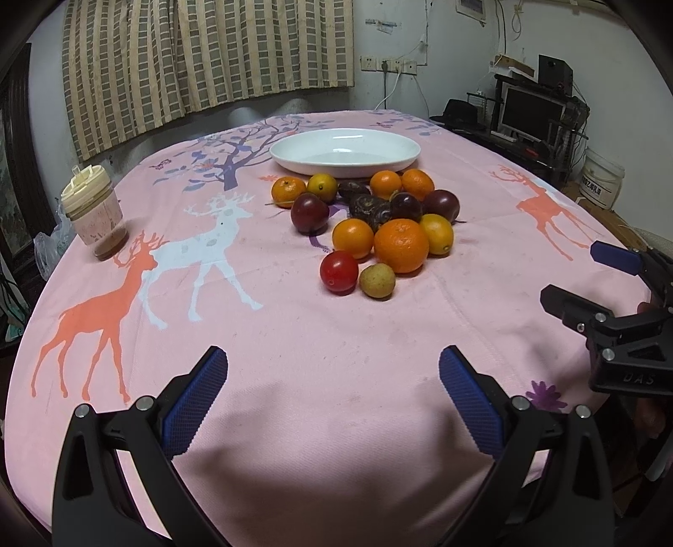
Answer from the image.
### Does pixel 266,102 sit beyond the 90 inches mark from the camera?
a: No
b: Yes
a: No

### what is distance between pixel 347,347 and pixel 472,405
a: 3.8 inches
b: 2.4 inches
a: 3.8 inches

### Let me check the distance from pixel 227,353 to pixel 535,365.
a: 8.4 inches
b: 3.9 inches
c: 5.8 inches
a: 8.4 inches

### whats closer to the camera pixel 347,347 or pixel 472,405
a: pixel 347,347
b: pixel 472,405
b: pixel 472,405

### Depth difference? pixel 323,67 vs. pixel 535,365.
a: 43.5 inches
b: 63.6 inches
c: 29.7 inches
c: 29.7 inches

### What is the direct line distance between pixel 423,145 and pixel 323,67?
a: 15.0 inches
b: 3.3 inches
c: 7.0 inches
d: 32.0 inches
d: 32.0 inches

### How far does pixel 227,353 lie from the point of view of this shot?
a: 10.0 inches
b: 6.4 inches
b: 6.4 inches

### Estimate the camera's range to pixel 423,145.
a: 18.7 inches
b: 40.3 inches
c: 27.5 inches
a: 18.7 inches

